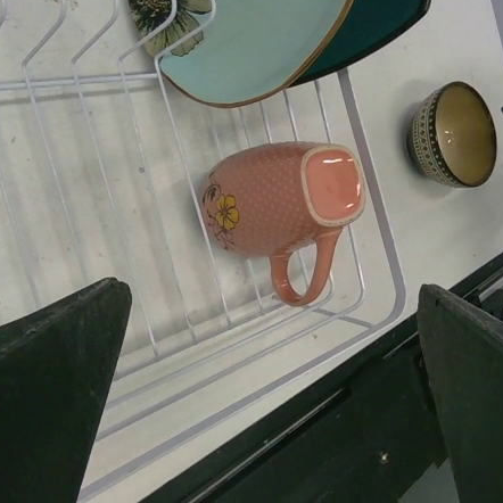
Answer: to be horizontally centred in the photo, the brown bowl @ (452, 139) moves left.
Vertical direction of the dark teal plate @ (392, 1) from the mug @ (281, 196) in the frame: up
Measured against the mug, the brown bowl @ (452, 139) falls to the right in the image.
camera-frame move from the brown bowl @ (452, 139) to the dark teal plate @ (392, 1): 11.6 centimetres left, 3.3 centimetres up and 24.1 centimetres back
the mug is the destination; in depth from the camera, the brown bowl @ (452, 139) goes closer
